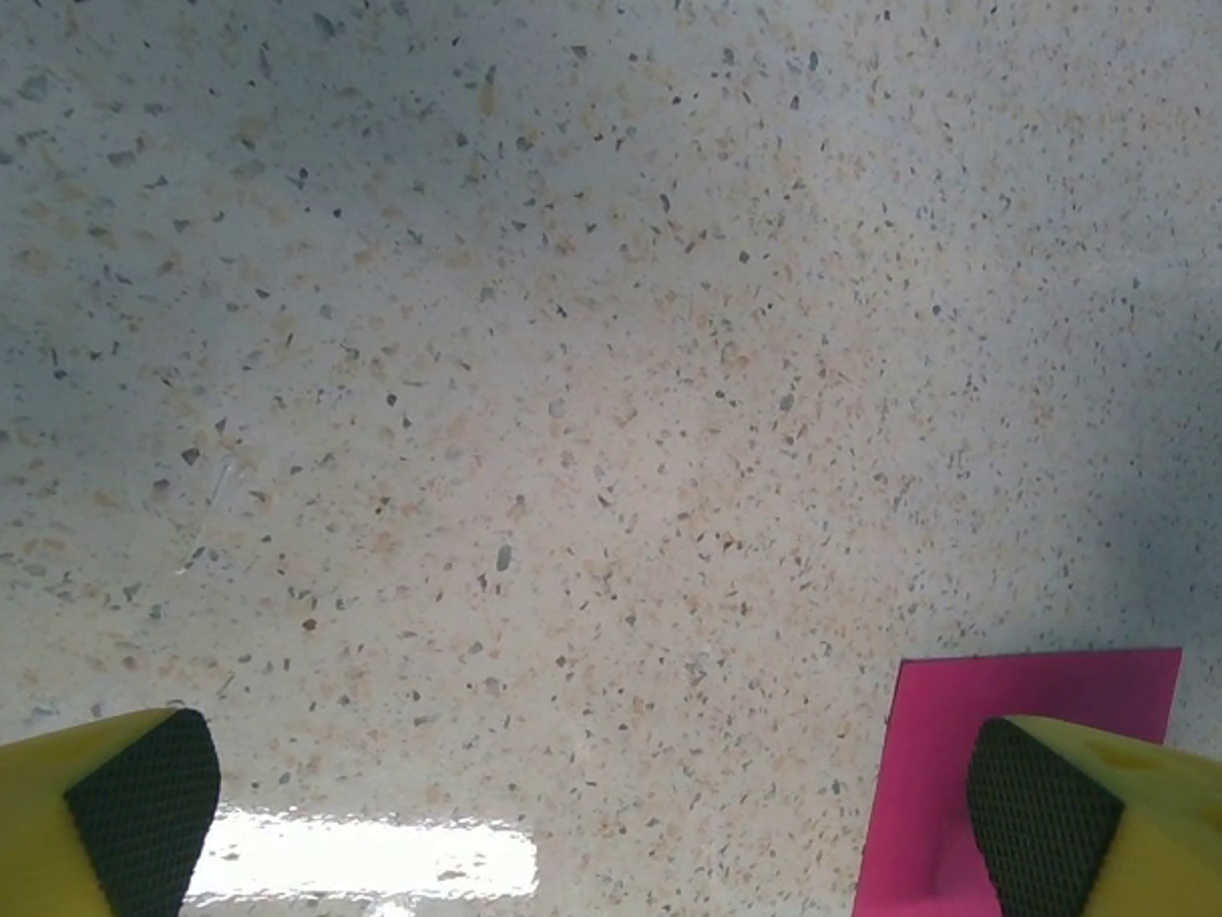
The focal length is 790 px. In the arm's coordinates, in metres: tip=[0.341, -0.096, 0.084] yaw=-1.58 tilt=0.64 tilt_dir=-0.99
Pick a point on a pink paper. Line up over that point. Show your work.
Pink paper: at (925, 895)
Spot straight below the gripper: (395, 593)
Offset right in the image ≈ 0.179 m
Offset up in the image ≈ -0.133 m
Image right, in the arm's axes = (cos(yaw), sin(yaw)) = (cos(-1.58), sin(-1.58)) = (-0.009, -1.000)
Image up, in the arm's axes = (-sin(yaw), cos(yaw)) = (1.000, -0.009)
Move = offset right × image right + offset up × image up = 0.179 × (-0.009, -1.000) + (-0.133) × (1.000, -0.009) = (-0.135, -0.178) m
Target = tip + move = (0.341, -0.096) + (-0.135, -0.178) = (0.206, -0.274) m
Distance to move = √((-0.135)² + (-0.178)²) = 0.223 m
Lined up before the move (within 0.02 m)? 0.223 ≥ 0.02, so no
